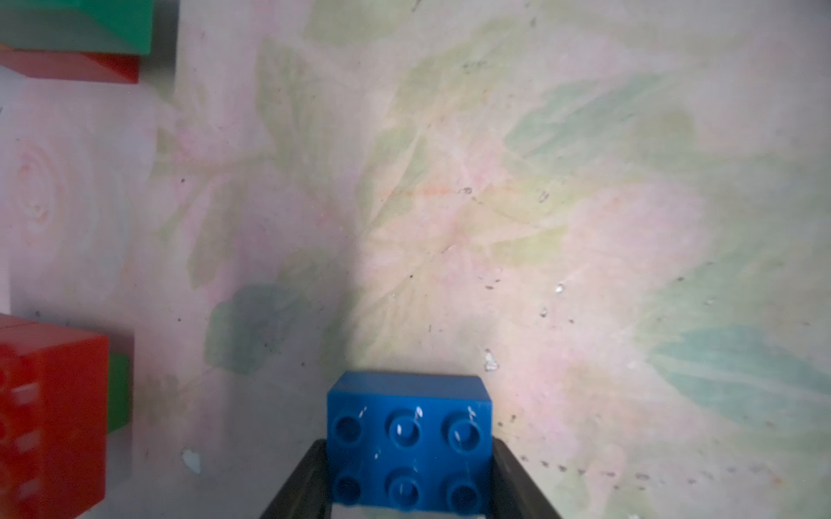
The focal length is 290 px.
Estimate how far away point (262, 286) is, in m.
0.111
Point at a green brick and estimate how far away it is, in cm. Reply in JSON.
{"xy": [119, 361], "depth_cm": 12.4}
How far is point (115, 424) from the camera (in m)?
0.123
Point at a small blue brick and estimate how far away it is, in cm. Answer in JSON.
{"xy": [408, 440], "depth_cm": 8.1}
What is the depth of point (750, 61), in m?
0.077
